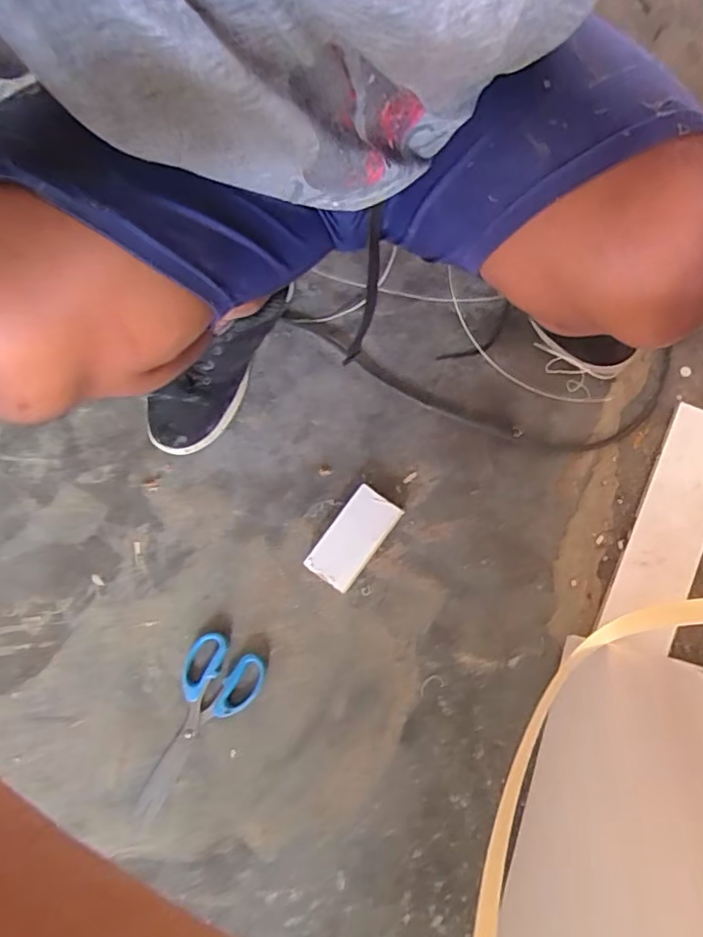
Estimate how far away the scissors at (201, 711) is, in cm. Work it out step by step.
Edges: (246, 652), (145, 822)
Real size across the line of sight ≈ 20.3 cm
Size in the image = √((246 - 145)² + (822 - 652)²) = 198 px
Focal length ≈ 570 px
Depth = focal length × real size / size in the image = 570 × 20.3 / 198 = 58.4 cm
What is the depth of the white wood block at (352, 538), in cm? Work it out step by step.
Edges: (383, 496), (322, 580)
Real size across the line of sight ≈ 11.3 cm
Size in the image = √((383 - 322)² + (580 - 496)²) = 104 px
Depth = focal length × real size / size in the image = 570 × 11.3 / 104 = 61.9 cm
